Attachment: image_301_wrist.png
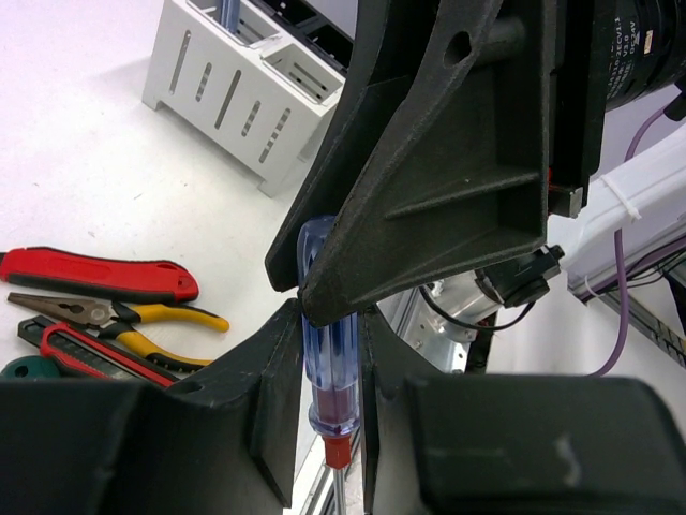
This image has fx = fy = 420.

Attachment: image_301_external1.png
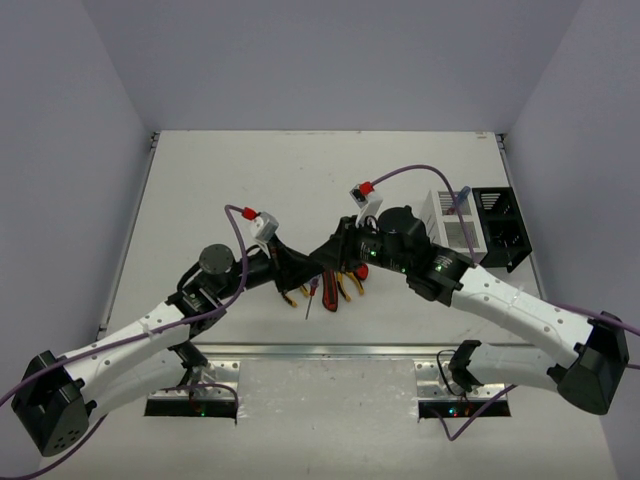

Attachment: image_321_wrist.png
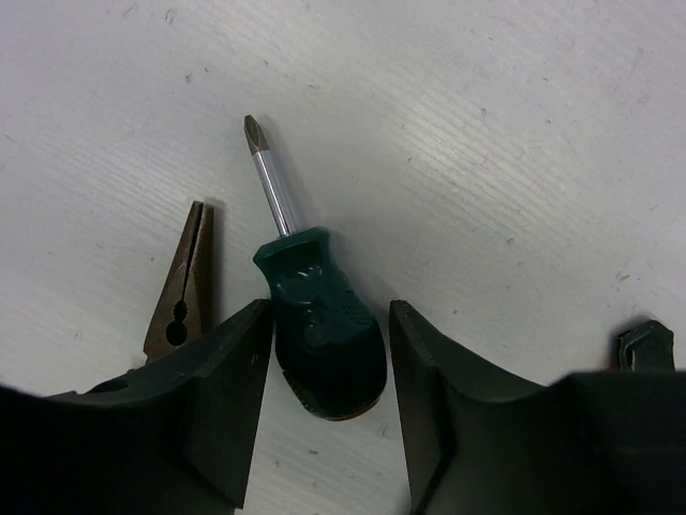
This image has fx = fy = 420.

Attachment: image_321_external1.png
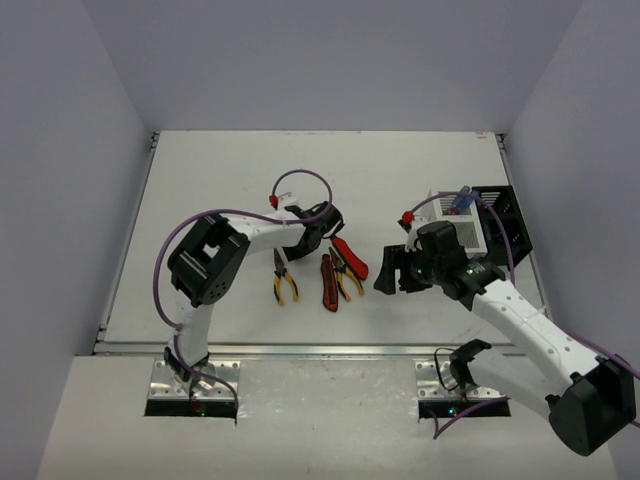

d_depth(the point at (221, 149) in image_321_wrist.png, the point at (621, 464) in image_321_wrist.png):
11 centimeters
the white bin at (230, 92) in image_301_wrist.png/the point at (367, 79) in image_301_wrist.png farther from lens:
The white bin at (230, 92) in image_301_wrist.png
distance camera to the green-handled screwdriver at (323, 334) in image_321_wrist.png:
13 centimeters
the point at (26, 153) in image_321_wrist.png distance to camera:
14 centimeters
